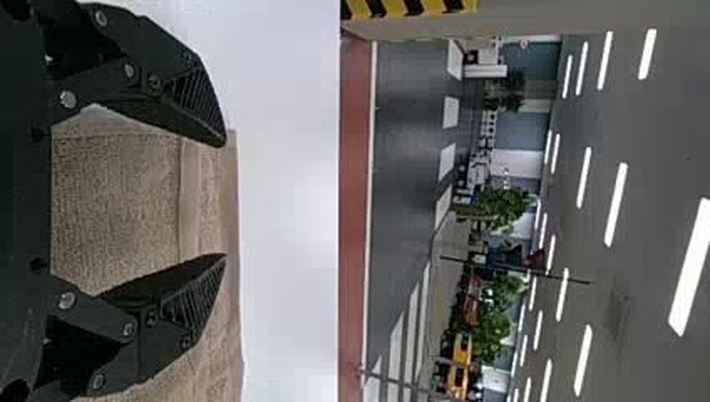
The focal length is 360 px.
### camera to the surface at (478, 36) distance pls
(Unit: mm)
Somewhere near 2302 millimeters.

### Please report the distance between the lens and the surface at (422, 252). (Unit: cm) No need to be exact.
577 centimeters, roughly.

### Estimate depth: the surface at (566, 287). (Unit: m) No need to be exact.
Approximately 7.85 meters.

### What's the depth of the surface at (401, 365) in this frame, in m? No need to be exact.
Looks like 5.21 meters.

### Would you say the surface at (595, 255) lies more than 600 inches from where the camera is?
no

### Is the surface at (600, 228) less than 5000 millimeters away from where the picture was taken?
no

